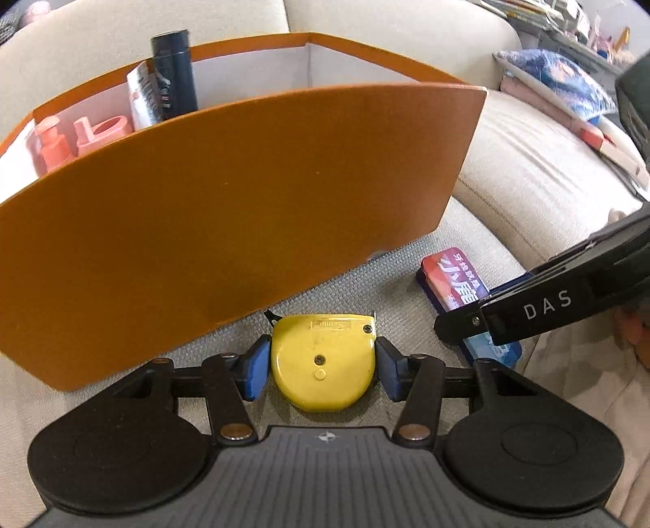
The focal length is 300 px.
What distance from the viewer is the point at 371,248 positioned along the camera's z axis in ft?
0.646

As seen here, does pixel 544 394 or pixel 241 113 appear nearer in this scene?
pixel 544 394

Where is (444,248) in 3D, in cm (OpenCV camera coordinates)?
(9.4, -1.8, 22.8)

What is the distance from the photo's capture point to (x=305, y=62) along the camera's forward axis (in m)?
0.265

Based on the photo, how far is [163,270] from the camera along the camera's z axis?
116mm

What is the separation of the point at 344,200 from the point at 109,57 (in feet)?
1.349

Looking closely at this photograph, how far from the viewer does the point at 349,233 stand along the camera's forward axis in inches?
6.75

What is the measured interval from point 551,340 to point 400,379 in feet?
0.507

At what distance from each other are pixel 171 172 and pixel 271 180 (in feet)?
0.132

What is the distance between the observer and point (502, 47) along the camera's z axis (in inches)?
24.25

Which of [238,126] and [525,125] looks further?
[525,125]

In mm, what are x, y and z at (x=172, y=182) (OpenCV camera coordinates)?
(-53, -31, 91)

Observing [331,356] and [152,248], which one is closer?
[152,248]

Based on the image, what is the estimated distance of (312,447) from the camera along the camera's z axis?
56 mm

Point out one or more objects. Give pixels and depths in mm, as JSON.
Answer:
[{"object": "floss box", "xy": [451, 280], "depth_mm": 187}, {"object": "orange box", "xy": [228, 203], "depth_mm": 112}, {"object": "yellow tape measure", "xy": [323, 362], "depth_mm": 126}, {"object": "dark bottle", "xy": [175, 75], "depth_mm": 185}]

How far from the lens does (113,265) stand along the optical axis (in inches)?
3.87

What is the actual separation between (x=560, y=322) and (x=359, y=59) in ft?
0.806

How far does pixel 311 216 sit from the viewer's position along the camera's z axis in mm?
143
